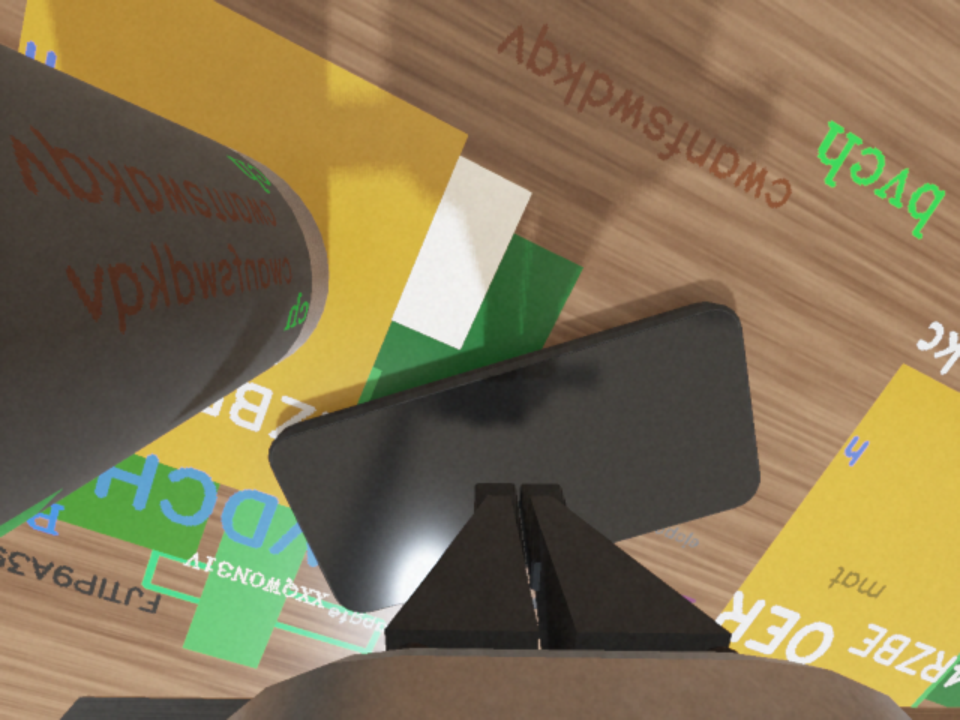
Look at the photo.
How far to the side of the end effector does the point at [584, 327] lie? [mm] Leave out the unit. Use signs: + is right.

24

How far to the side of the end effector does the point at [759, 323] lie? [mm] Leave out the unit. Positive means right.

82

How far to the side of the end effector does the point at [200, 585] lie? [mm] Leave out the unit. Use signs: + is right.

-112

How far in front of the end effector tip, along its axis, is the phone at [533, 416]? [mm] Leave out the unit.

27

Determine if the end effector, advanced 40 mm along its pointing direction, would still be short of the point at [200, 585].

No.

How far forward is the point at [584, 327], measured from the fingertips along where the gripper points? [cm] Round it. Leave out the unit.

4

